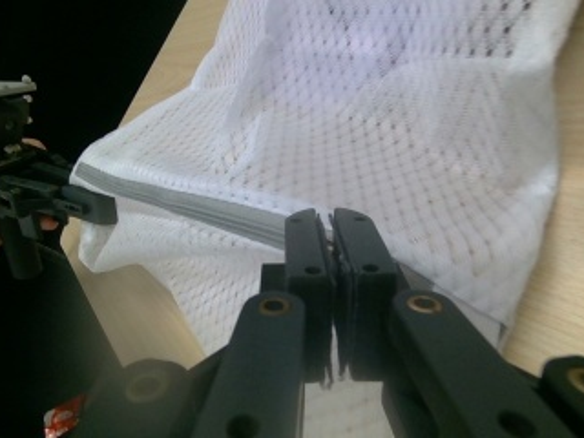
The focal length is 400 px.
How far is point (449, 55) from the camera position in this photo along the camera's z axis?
0.173 meters

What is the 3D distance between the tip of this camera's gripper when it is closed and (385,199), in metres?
0.062

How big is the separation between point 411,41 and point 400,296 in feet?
0.511

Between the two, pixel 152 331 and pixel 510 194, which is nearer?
pixel 510 194

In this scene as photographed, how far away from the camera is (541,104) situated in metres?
0.142

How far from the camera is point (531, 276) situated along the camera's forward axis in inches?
5.00

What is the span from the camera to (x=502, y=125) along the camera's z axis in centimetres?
15.4

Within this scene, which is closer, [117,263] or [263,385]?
[263,385]

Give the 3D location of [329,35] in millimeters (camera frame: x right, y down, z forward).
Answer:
(20, -100, 216)

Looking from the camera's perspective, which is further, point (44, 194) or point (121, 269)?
point (121, 269)

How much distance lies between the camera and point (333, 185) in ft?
0.581

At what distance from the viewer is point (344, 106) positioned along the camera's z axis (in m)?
0.214

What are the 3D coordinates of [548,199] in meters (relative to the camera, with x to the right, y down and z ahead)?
(0.087, -0.006, 0.133)

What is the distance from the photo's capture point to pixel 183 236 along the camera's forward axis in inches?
8.15

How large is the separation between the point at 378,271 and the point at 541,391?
0.105 ft

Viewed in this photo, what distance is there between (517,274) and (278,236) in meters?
0.083

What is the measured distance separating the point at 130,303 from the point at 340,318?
0.973 ft

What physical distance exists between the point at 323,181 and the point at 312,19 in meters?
0.104

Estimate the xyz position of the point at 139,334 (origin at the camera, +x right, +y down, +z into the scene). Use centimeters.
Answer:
(-11.9, 9.0, 30.7)

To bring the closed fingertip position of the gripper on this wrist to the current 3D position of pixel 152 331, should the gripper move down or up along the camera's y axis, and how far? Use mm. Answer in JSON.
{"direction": "down", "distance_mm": 78}

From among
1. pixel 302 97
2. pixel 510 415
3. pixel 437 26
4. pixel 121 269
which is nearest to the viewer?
pixel 510 415

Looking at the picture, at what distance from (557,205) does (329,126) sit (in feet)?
0.369

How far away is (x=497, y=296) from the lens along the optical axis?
12.3cm

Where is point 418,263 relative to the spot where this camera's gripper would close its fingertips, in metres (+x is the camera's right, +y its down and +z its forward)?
(0.034, 0.008, 0.018)

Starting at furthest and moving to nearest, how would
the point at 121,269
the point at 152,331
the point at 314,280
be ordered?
the point at 121,269 > the point at 152,331 > the point at 314,280

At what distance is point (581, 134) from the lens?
0.143 meters

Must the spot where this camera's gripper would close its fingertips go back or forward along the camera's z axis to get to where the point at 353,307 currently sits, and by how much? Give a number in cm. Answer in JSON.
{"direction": "back", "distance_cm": 3.3}
